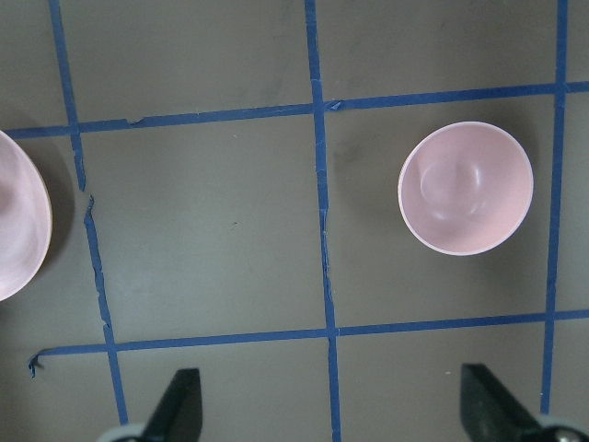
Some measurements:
Please report the distance between the lens and the surface at (26, 259). Use inches. Round it. Reply in plain English.
Maybe 17 in.

Estimate depth: the surface at (295, 207). Use inches. Round it. Reply in plain English.
17 in, roughly.

Give me the range from the camera to the surface at (121, 119). Use inches. Round it. Reply in plain English.
17 in from the camera.

